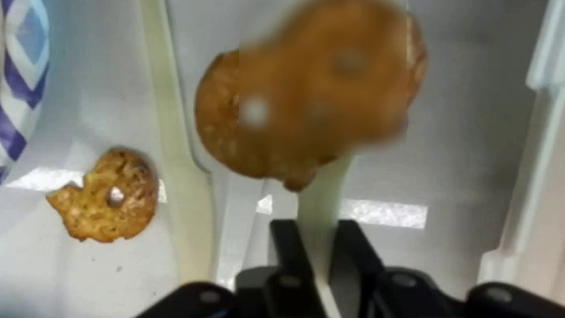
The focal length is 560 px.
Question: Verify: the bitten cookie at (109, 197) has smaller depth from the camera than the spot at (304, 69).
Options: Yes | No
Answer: No

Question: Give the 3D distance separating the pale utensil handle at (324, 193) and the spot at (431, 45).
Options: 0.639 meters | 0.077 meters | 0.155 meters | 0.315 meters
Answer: 0.077 meters

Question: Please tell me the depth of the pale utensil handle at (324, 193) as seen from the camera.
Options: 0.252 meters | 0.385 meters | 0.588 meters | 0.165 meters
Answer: 0.165 meters

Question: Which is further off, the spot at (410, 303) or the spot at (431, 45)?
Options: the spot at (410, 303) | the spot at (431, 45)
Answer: the spot at (431, 45)

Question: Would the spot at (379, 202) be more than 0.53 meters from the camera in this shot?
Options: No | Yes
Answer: No

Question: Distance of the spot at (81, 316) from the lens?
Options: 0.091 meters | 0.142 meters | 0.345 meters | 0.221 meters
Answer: 0.221 meters

